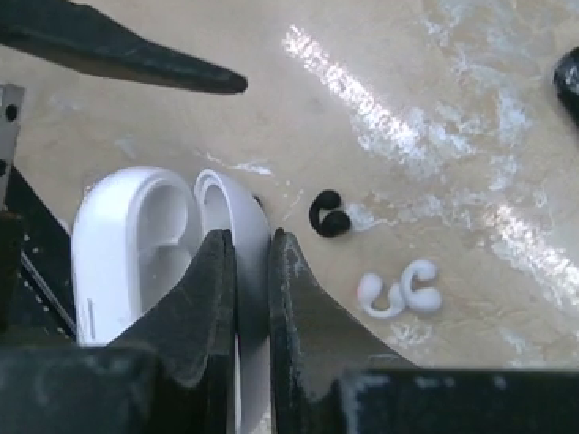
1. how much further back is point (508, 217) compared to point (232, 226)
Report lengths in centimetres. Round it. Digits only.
20
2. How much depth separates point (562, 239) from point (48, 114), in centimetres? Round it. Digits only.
10
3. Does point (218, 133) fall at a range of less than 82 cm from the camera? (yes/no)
Yes.
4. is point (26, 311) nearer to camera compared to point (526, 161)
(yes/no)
No.
